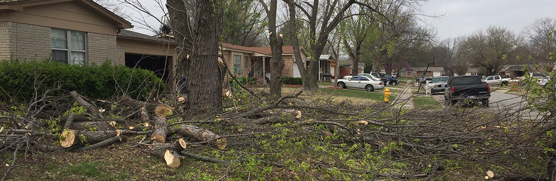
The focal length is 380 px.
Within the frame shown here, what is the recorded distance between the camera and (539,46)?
8734 mm

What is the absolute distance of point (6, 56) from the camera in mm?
10289

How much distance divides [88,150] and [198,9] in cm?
323

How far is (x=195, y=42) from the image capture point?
6918mm

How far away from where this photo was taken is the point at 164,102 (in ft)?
23.6

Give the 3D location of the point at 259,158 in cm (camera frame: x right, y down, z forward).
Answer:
(-24, 87, 481)

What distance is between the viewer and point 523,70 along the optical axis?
17.4 ft

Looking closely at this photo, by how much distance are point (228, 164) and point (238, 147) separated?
53 cm

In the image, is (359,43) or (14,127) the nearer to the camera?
(14,127)

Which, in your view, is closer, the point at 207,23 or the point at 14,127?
the point at 14,127

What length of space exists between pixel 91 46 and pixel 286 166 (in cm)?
1049

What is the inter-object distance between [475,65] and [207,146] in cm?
6030

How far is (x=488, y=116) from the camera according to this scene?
6539 mm

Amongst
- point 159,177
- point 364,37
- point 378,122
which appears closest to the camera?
point 159,177

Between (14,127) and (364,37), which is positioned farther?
(364,37)

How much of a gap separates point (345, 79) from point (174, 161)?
1075 inches

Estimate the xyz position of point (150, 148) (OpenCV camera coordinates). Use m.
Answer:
(-1.68, 0.77, 4.95)

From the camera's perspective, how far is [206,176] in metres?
4.19

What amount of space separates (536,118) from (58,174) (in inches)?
245

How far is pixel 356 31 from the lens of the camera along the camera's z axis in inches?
1394

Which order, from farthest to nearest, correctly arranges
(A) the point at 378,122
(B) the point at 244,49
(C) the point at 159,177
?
(B) the point at 244,49
(A) the point at 378,122
(C) the point at 159,177

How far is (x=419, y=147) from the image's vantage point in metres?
5.78

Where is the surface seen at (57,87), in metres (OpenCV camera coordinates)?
(-4.92, -0.07, 8.39)
